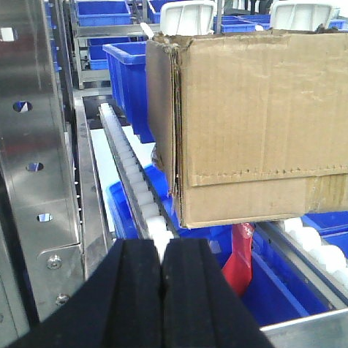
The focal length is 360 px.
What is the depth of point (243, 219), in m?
0.389
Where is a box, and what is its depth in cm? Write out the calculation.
Position in the image: (280, 125)
Endpoints: (270, 32), (275, 218)
Size in pixels = sqrt((275 - 270)**2 + (218 - 32)**2) = 186 px
Physical size ~ 19.3 cm
Distance from the camera = focal length * physical size / size in pixels = 360 * 19.3 / 186 = 37.4 cm
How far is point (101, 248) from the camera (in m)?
0.328
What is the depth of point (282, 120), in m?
0.352
